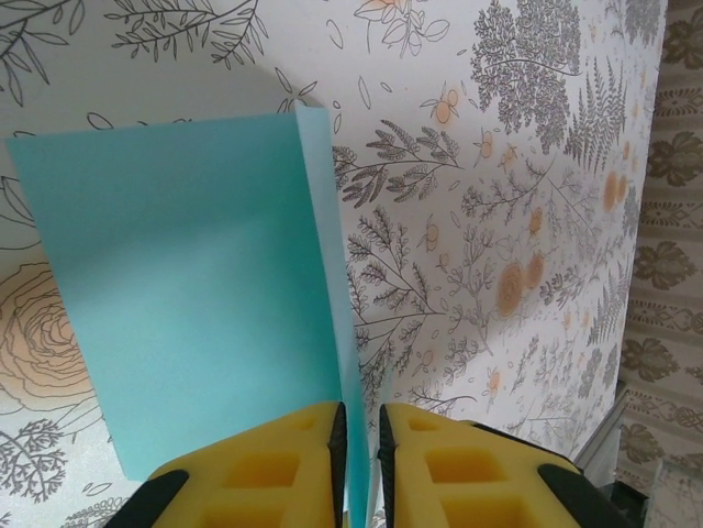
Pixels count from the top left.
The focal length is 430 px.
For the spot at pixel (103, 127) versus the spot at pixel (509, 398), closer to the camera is the spot at pixel (103, 127).
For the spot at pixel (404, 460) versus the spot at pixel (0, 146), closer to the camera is the spot at pixel (404, 460).
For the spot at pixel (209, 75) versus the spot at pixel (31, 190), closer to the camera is the spot at pixel (31, 190).
